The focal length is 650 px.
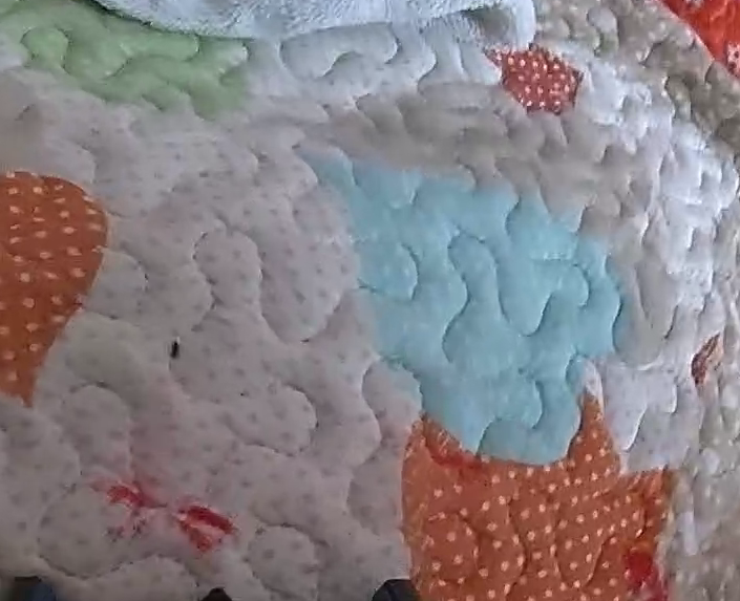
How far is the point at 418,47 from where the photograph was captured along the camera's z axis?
21.9 centimetres

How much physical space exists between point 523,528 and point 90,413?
0.107 meters

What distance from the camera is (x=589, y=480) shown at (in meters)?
0.168

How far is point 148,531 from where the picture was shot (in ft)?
0.375

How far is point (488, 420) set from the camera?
16.2 cm

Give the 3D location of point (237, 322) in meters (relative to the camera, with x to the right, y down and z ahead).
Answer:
(-0.030, 0.005, 0.145)

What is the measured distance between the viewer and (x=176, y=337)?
0.137m

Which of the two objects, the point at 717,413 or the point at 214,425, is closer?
the point at 214,425

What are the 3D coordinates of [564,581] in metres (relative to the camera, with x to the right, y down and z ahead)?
(0.054, 0.069, 0.151)

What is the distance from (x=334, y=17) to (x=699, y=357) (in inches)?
6.61

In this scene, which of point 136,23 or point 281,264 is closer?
point 281,264

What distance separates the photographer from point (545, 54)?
247mm

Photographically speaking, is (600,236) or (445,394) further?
(600,236)

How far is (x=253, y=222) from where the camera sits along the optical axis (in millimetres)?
160

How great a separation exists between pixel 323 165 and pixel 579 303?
0.285 feet

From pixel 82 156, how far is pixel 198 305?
0.169 ft

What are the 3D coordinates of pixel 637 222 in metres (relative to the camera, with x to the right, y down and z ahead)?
(0.100, -0.031, 0.224)

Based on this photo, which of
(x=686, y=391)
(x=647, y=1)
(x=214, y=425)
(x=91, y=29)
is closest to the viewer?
(x=214, y=425)

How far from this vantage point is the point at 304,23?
0.200 m

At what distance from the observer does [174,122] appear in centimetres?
16.7

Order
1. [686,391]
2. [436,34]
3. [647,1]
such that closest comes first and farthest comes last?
[686,391], [436,34], [647,1]

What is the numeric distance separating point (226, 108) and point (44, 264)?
0.237 feet
